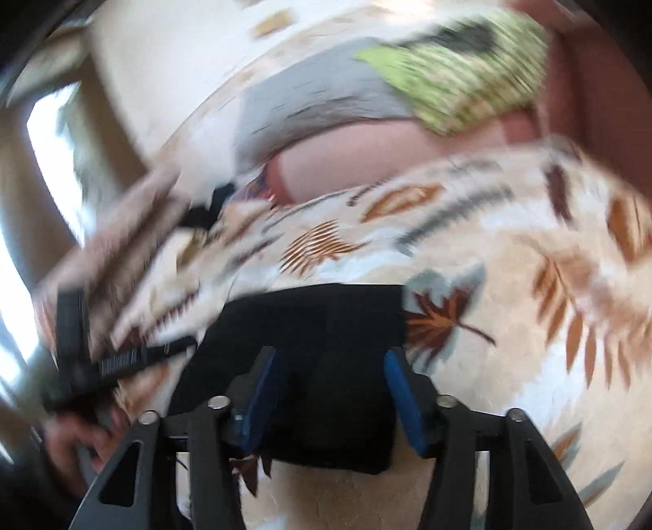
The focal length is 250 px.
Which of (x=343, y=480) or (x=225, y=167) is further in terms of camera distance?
(x=225, y=167)

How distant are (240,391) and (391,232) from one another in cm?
29.2

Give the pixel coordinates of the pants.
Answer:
[318, 321]

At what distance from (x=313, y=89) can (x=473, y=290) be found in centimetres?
66.0

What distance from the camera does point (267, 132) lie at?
0.627 metres

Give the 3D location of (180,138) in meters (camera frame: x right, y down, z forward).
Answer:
(-0.803, -0.816, 1.010)

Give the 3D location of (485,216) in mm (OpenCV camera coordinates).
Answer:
(192, -87, 255)

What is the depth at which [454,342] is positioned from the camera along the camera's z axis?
6.46 inches

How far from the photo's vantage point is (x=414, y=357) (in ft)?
0.566

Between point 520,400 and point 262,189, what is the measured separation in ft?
2.783

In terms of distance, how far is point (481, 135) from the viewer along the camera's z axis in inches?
16.75

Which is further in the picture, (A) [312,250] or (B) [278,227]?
(B) [278,227]

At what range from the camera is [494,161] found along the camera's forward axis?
385mm

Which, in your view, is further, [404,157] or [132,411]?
[404,157]

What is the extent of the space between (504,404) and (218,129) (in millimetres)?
1315

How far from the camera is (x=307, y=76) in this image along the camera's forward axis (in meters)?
0.549

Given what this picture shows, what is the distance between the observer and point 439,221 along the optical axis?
29.7cm

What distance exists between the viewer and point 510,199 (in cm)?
26.1
